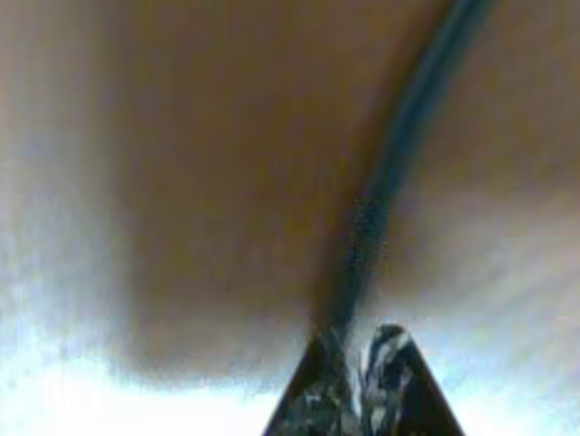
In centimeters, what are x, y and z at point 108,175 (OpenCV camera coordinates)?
(-2.3, -0.6, 10.6)

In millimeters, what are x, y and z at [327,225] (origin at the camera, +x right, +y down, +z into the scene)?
(5, 1, 106)

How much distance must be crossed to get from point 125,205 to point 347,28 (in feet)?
0.120

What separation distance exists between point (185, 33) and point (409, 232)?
39mm

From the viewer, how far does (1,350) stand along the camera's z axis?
0.112 m

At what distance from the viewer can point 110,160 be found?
0.345ft

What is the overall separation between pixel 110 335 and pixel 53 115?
0.030 meters

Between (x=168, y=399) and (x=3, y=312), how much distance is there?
25 millimetres

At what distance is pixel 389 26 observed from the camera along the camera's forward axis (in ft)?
0.325

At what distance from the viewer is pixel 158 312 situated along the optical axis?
4.36 inches

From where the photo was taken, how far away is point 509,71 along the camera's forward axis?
100 mm

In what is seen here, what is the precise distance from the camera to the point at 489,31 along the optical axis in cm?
9.9

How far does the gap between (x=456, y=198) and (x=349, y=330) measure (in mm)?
23

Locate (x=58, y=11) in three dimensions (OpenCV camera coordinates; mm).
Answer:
(-29, -26, 100)

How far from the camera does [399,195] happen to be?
105 mm

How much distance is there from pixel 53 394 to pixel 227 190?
3.7 cm

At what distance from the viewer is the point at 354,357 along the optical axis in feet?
0.364

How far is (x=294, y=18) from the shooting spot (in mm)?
99
